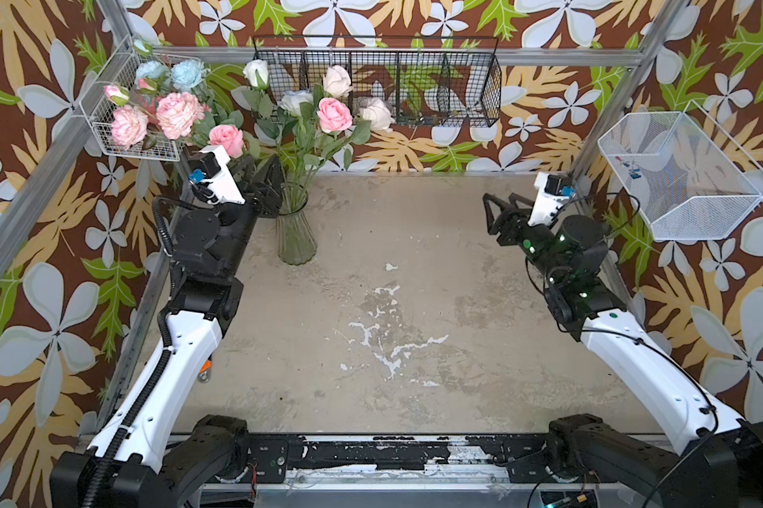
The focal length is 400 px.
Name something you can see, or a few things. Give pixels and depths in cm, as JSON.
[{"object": "white mesh basket", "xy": [686, 181], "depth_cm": 83.4}, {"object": "bluish white rose", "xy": [291, 100], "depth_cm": 81.7}, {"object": "black mounting rail", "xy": [259, 458], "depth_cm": 75.4}]
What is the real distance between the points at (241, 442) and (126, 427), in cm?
29.6
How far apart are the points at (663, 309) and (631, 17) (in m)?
0.660
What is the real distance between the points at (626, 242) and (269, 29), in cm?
103.0
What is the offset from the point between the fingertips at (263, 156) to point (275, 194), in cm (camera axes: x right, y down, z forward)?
2.7, 6.6, -2.7
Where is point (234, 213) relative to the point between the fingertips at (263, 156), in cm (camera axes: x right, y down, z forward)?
-2.6, 9.6, -7.0
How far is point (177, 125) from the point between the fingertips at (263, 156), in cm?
13.7
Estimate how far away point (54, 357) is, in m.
0.718
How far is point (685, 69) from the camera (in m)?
0.851
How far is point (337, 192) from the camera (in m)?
1.193
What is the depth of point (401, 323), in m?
0.931
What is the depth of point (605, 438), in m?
0.590
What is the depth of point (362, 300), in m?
0.972
